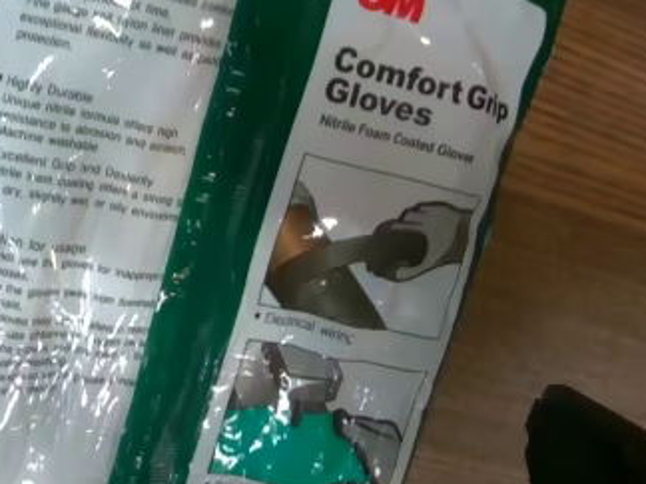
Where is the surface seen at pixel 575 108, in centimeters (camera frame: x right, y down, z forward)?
(6.6, -3.6, 18.6)

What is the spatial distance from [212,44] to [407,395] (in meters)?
0.10

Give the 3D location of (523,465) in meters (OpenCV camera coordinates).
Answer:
(0.058, 0.066, 0.213)

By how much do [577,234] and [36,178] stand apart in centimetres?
14.7

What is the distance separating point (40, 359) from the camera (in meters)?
0.14

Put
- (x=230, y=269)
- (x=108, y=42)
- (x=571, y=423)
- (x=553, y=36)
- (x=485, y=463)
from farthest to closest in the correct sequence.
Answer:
(x=485, y=463), (x=553, y=36), (x=230, y=269), (x=108, y=42), (x=571, y=423)

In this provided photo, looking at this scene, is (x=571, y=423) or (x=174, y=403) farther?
(x=174, y=403)

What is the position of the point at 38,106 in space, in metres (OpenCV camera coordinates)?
(-0.059, -0.028, 0.126)

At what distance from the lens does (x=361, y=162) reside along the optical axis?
0.509 ft

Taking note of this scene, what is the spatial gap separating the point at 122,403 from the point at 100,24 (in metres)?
0.09

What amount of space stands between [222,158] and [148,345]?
4.8 centimetres

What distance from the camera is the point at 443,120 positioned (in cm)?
15.9

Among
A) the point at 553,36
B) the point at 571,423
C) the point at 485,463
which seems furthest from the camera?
the point at 485,463

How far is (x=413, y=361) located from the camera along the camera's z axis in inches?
6.98

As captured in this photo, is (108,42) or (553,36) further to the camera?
(553,36)

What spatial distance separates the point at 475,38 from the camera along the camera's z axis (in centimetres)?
15.8

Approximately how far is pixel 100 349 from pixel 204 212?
0.04 m

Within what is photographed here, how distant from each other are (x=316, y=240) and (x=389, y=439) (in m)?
0.06

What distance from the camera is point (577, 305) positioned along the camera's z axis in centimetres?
20.3

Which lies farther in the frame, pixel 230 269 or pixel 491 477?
pixel 491 477

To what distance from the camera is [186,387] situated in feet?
0.52

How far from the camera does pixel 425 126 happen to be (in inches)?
6.22

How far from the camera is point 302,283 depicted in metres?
0.16
